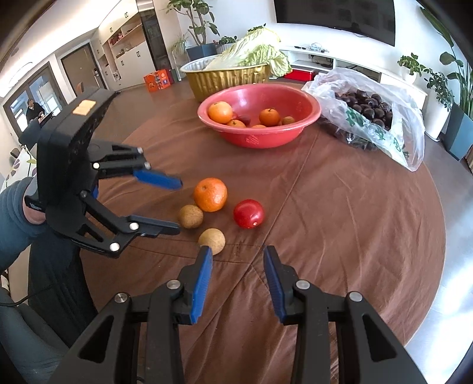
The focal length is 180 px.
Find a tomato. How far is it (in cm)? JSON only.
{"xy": [248, 212], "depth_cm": 17.8}
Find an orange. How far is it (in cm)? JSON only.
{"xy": [210, 193], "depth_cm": 18.9}
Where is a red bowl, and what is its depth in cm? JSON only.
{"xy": [248, 99], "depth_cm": 31.7}
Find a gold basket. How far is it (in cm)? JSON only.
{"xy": [206, 83], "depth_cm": 33.7}
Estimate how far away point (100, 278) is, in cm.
17.3
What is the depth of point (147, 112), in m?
1.76
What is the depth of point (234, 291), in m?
0.15
